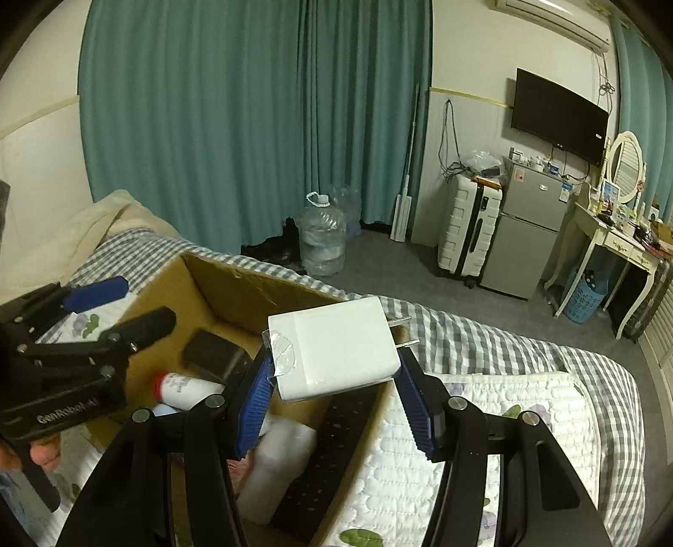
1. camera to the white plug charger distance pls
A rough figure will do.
101 mm.
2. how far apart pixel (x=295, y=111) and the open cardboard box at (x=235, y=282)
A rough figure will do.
1810 mm.
